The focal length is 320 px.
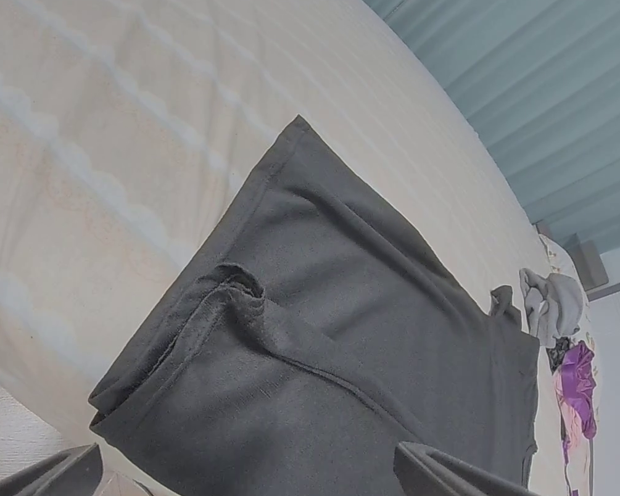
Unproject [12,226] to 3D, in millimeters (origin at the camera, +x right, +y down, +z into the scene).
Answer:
(-140, -16, 114)

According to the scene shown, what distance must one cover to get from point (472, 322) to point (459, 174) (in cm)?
39.0

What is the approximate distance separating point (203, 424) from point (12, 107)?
20.8 centimetres

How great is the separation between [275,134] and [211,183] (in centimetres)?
9.9

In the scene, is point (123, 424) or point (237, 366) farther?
point (237, 366)

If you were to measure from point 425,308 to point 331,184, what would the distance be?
0.155 meters

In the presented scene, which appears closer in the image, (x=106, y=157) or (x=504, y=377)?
(x=106, y=157)

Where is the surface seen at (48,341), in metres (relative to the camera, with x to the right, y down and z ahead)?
(-0.121, 0.041, 0.113)

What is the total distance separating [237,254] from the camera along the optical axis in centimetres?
18.9

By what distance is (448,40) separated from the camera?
1.346m

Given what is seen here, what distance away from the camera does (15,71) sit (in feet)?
0.449

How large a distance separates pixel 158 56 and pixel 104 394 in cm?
25.2

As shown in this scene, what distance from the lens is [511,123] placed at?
57.50 inches

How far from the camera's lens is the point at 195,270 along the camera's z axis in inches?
6.51

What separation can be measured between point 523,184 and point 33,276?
6.623 ft

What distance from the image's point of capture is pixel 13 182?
0.390 feet

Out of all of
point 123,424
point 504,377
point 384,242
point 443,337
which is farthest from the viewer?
point 504,377

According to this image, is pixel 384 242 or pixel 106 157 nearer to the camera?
pixel 106 157

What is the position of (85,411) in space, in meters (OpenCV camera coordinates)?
(-0.113, 0.081, 0.123)

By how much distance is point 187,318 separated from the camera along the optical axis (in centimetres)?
15.1

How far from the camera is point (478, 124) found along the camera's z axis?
1530 mm

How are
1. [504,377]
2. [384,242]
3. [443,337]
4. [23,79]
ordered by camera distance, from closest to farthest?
[23,79], [384,242], [443,337], [504,377]

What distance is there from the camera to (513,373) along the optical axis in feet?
1.510
